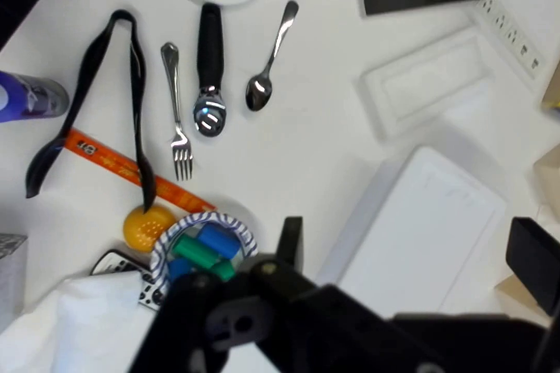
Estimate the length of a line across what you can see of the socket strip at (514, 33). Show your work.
True size ≈ 4.8 cm
Edge pixels: (502, 44), (521, 28)
Size in pixels = √((521 − 502)² + (44 − 28)²) = 25 px
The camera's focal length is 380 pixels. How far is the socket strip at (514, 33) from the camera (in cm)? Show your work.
Distance from the camera = focal length × true size ÷ size in pixels = 380 × 4.8 ÷ 25 = 73.0 cm
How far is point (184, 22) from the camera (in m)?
0.524
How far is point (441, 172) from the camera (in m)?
0.574
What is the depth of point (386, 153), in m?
0.666
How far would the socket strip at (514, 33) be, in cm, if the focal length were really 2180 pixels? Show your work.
Distance from the camera = focal length × true size ÷ size in pixels = 2180 × 4.8 ÷ 25 = 418.6 cm
